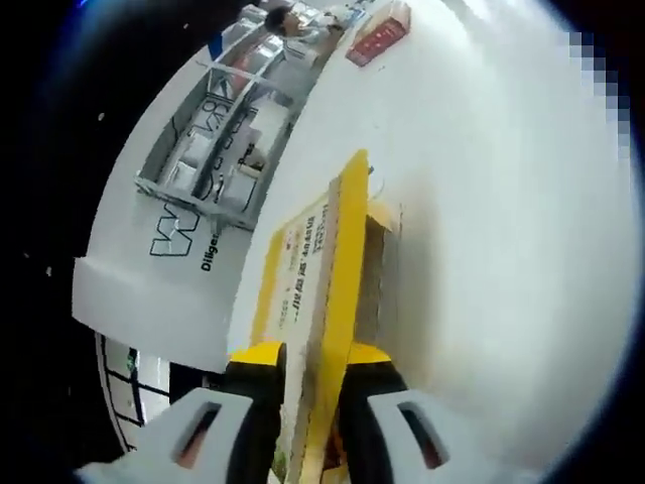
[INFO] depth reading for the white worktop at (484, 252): 91 millimetres
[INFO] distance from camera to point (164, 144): 1556 millimetres
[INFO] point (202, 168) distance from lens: 1641 millimetres
